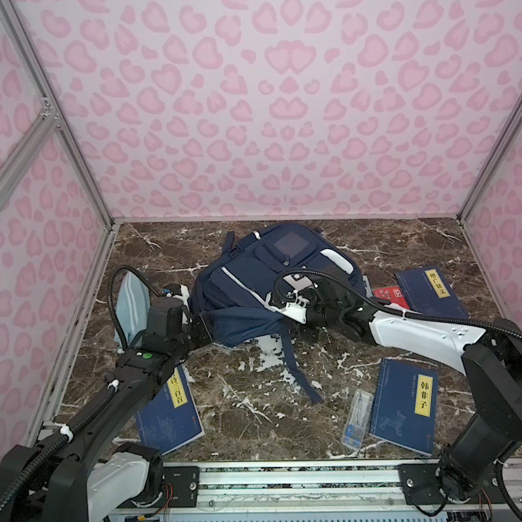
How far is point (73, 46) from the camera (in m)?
0.856
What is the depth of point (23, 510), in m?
0.423
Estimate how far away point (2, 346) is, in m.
0.800
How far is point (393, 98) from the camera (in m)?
0.967
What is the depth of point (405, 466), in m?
0.766
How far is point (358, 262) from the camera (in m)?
1.110
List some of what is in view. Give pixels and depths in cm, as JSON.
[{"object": "clear plastic pen case", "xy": [360, 406], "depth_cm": 84.7}, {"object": "aluminium base rail frame", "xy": [255, 495], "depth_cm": 74.1}]
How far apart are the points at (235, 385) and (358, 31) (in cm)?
86.5
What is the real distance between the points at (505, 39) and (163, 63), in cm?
79.7
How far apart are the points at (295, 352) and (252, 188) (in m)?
0.530
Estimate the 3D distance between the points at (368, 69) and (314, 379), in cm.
76.1
